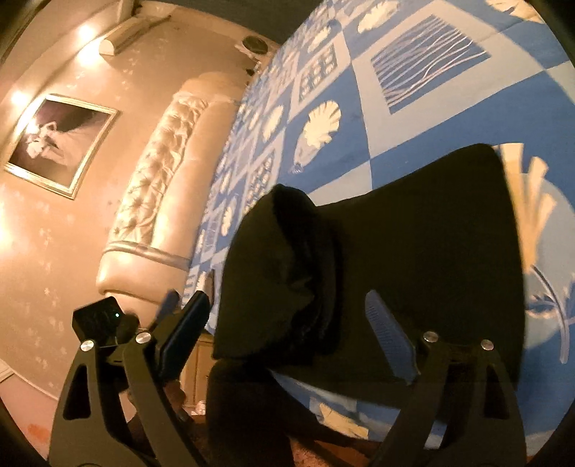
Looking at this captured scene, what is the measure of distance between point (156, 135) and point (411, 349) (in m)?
1.710

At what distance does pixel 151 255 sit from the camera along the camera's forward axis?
1006 millimetres

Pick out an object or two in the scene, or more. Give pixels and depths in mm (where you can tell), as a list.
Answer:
- blue bedspread (431, 108): 151 mm
- black pants (413, 252)

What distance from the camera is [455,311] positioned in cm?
9.4

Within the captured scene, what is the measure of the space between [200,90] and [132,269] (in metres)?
1.398

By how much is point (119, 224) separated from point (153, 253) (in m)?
0.332

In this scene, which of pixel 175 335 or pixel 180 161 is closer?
pixel 175 335

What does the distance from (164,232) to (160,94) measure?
4.502 ft

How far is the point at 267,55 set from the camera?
1.922 metres

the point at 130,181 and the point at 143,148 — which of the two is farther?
the point at 143,148

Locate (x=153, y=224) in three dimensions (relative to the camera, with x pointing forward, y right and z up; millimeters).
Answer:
(1078, -751, 42)

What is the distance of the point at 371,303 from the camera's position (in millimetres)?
99

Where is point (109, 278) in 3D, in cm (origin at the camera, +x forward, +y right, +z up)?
(90.9, -98.8, -25.7)

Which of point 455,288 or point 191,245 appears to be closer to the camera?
point 455,288

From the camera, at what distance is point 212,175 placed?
1276 millimetres

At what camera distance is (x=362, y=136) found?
234 millimetres

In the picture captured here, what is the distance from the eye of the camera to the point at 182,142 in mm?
1277

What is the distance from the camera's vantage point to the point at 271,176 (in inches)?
18.09
